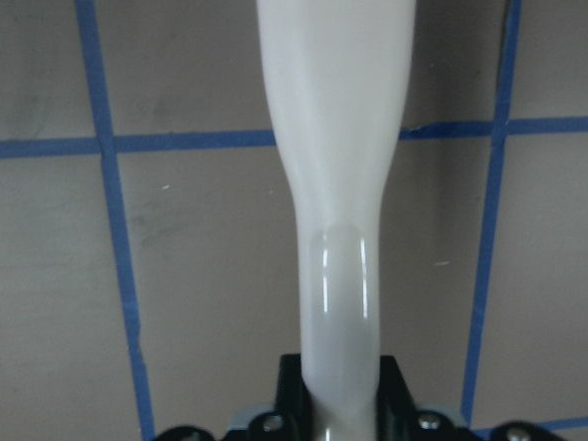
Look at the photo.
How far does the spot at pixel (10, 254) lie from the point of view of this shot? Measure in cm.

Maybe 28.7 centimetres.

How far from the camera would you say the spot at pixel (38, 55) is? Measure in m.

That's 0.252 metres.

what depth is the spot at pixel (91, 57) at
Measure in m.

Estimated at 0.254 metres.

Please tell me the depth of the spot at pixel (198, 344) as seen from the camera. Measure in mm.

I'd estimate 318 millimetres.

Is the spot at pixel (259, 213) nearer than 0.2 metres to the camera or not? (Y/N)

N

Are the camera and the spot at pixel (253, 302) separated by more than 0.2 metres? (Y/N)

Y

